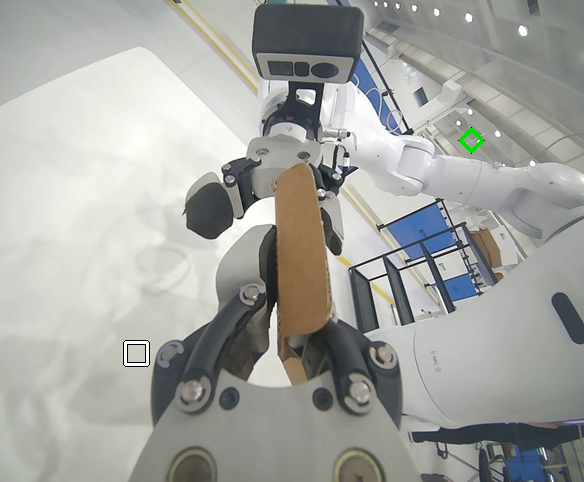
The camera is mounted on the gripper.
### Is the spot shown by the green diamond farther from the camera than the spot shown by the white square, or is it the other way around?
spot shown by the green diamond

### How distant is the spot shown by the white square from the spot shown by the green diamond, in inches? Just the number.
251.8

